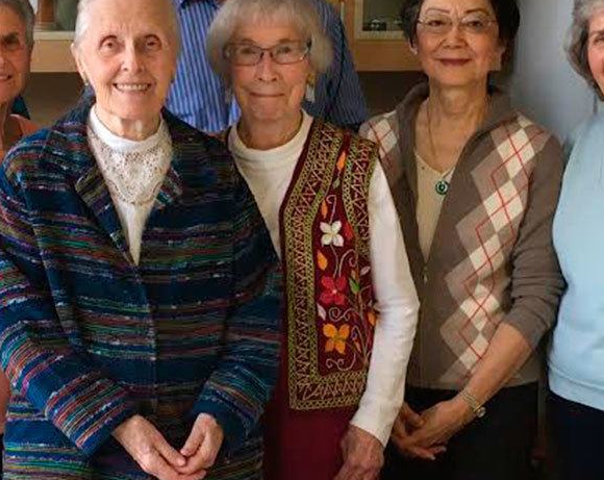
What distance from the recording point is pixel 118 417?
1477 millimetres

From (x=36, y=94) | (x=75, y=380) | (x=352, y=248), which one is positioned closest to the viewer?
(x=75, y=380)

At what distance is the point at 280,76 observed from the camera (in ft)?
5.69

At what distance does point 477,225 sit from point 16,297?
78 cm

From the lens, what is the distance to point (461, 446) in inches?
78.0

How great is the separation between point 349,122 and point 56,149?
85 cm

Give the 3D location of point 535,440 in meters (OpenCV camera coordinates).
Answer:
(0.45, 0.39, 2.28)

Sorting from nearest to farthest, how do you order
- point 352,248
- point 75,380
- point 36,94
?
point 75,380
point 352,248
point 36,94

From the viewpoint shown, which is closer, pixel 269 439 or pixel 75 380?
pixel 75 380

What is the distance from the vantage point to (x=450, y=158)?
1.96 meters

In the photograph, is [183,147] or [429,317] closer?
[183,147]

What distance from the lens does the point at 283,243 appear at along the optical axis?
1732 mm

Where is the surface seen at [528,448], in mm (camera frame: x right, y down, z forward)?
(390, 360, 2036)

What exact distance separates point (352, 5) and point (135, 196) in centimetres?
122

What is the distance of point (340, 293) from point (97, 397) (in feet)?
1.44

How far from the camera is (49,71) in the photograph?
2.55 m

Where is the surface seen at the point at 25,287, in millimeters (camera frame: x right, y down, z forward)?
(-360, 62, 1503)

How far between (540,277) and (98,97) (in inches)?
30.9

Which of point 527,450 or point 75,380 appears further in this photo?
point 527,450

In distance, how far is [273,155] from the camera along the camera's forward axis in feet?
5.79

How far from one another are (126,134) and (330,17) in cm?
76

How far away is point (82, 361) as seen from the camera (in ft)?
4.89

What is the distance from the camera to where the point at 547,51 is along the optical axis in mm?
2505
